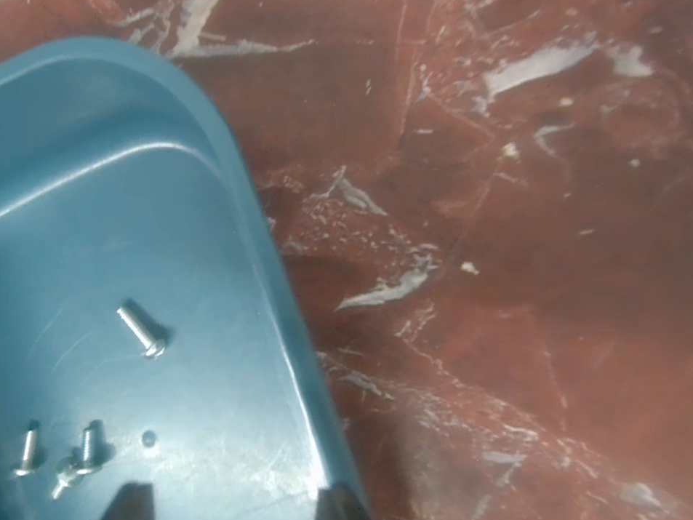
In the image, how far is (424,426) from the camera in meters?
0.19

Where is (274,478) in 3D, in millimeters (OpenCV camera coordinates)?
(-29, 77, 190)

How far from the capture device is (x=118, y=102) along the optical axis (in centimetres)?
15.2

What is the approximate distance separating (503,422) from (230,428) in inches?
3.85

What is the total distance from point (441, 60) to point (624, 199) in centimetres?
7.4

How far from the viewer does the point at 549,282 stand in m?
0.19

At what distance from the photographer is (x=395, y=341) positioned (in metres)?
0.19

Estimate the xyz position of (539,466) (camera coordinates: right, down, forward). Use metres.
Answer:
(0.063, 0.065, 0.193)

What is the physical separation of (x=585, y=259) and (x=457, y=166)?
0.165 ft

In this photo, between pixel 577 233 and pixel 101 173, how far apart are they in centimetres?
17.6

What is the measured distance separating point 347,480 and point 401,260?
81 millimetres

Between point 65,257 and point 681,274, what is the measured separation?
221 mm

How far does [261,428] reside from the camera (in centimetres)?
18.8

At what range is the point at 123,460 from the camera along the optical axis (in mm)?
190

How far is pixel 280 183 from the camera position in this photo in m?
0.19

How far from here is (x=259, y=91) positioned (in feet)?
0.60

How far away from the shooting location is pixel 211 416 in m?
0.19

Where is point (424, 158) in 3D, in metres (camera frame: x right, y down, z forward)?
(0.026, -0.034, 0.186)
